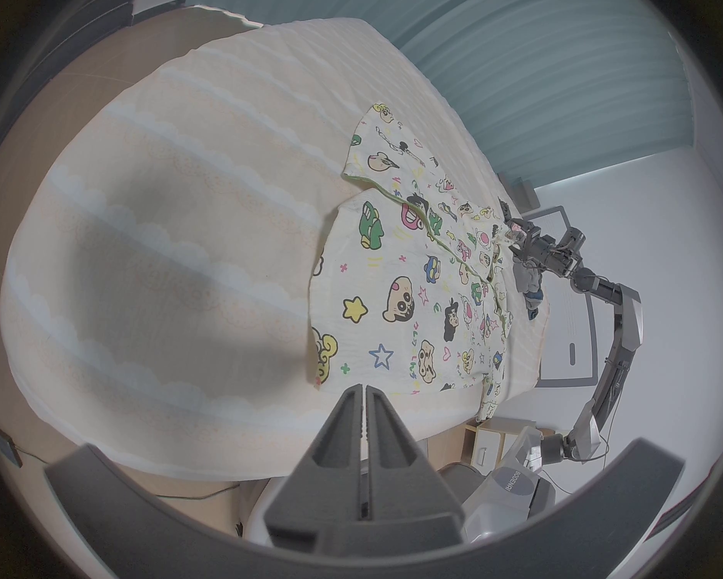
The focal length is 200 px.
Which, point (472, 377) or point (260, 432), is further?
point (472, 377)

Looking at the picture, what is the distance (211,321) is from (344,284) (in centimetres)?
9.8

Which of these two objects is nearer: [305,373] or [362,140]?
[305,373]

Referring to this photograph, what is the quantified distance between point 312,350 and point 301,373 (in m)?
0.02

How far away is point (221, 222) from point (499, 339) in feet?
1.75

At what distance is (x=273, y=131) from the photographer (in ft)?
0.49

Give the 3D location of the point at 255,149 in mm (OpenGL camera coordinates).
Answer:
(-92, 120, -137)

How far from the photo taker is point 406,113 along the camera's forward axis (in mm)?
356

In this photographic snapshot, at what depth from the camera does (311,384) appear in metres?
0.13

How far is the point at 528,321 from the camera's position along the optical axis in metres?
0.87

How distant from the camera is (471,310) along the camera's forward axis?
0.32 m

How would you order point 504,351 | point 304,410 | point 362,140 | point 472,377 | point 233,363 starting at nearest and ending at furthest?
point 233,363
point 304,410
point 362,140
point 472,377
point 504,351

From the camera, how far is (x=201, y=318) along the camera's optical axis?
0.321 feet

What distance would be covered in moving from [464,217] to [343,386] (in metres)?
0.41

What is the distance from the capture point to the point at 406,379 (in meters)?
0.20

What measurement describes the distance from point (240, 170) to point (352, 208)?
0.327 feet

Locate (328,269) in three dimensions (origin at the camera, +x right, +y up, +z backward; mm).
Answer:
(-26, 15, -155)

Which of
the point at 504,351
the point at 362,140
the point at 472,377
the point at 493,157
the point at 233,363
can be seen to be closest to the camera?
the point at 233,363

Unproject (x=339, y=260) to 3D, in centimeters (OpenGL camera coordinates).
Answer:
(-1.8, 2.3, -15.9)

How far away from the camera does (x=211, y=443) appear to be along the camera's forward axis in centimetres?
8.5

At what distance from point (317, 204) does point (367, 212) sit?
48mm

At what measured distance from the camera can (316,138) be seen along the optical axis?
182mm

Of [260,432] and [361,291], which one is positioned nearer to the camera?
[260,432]
